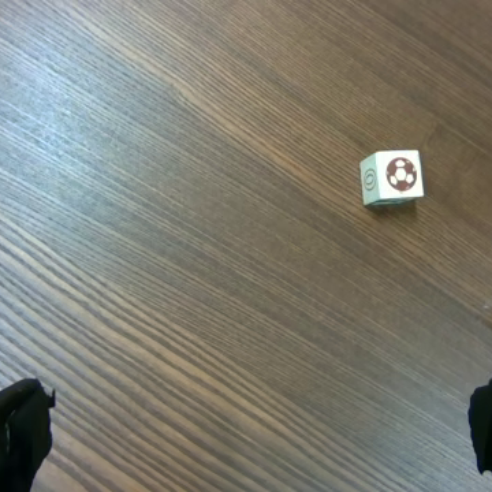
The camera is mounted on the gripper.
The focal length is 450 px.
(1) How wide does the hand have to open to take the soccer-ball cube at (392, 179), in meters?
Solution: roughly 0.036 m
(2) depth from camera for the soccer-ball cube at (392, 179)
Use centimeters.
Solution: roughly 27.7 cm
